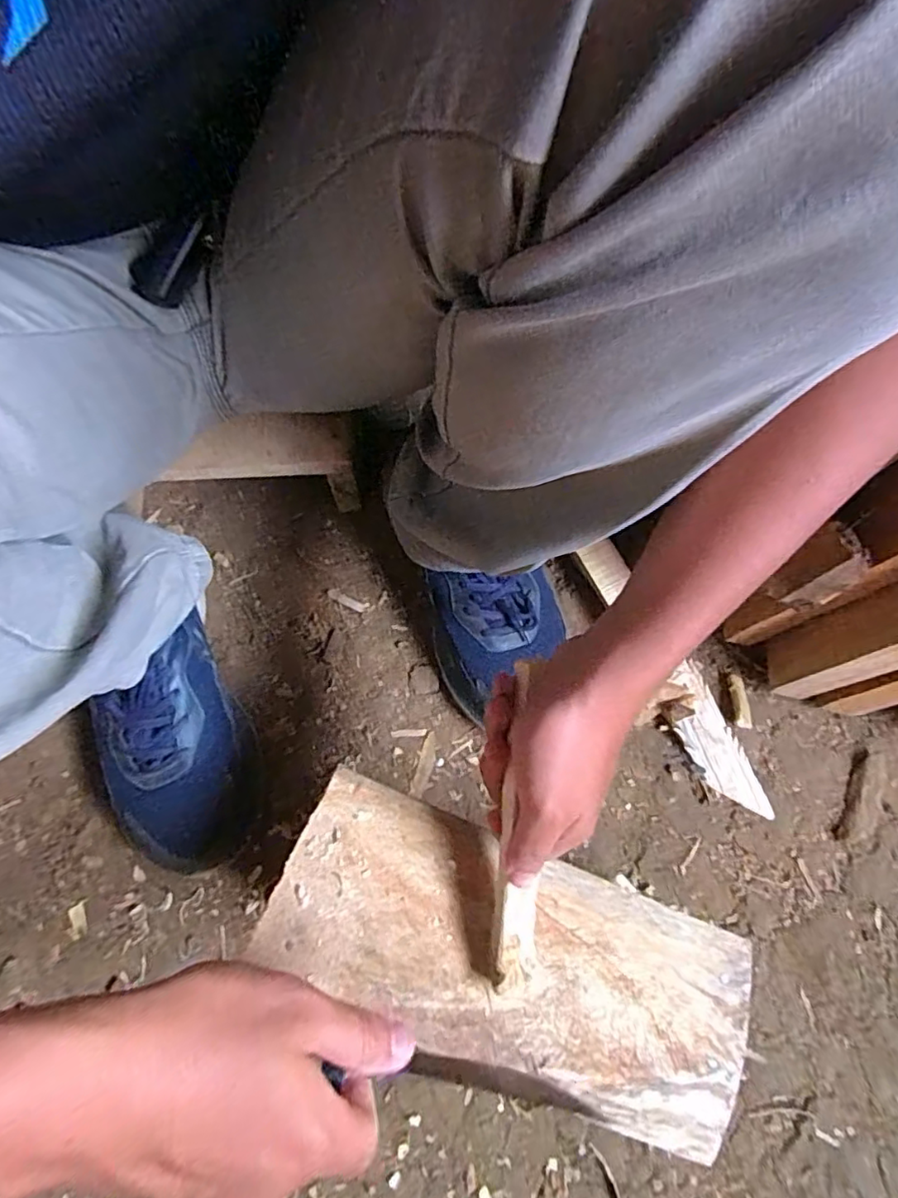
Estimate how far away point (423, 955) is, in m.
0.330
